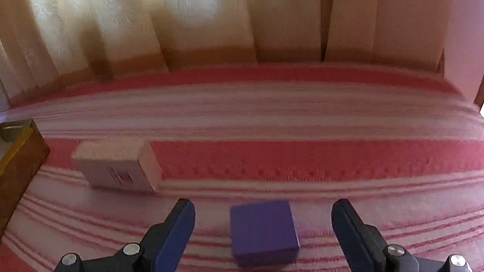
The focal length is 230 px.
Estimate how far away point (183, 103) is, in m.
0.288
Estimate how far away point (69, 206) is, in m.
0.165
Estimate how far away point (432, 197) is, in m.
0.169
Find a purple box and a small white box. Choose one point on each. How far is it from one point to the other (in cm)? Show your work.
Purple box: pixel (262, 231), depth ≈ 13.8 cm
Small white box: pixel (127, 164), depth ≈ 15.7 cm
Difference across the image ≈ 11.0 cm
Depth difference = 15.7 − 13.8 = 1.9 cm
Straight-line distance = √(difference across the image² + depth difference²) = √(11.0² + 1.9²) = 11.2 cm
